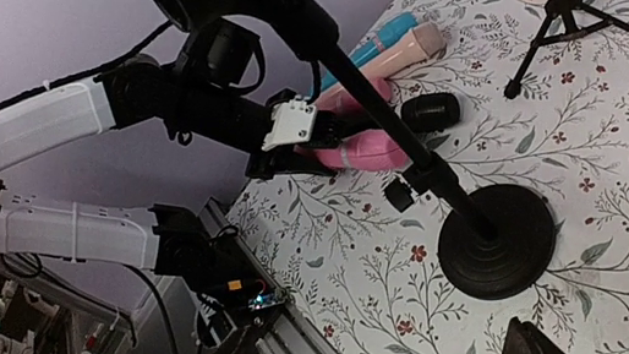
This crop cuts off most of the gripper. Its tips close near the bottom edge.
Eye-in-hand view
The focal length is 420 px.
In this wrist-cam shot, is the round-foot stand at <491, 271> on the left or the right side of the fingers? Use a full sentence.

Measured against the claw, the round-foot stand at <491, 271> lies right.

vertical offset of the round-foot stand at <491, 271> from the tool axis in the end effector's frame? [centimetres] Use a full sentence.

For the arm to point straight at the round-foot stand at <491, 271>, its up/down shift in the gripper's own frame is 16.2 cm down.

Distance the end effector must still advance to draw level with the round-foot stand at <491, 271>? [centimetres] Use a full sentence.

The forward offset of the round-foot stand at <491, 271> from the gripper's fingertips along the gripper's pointing direction is 19.2 cm.

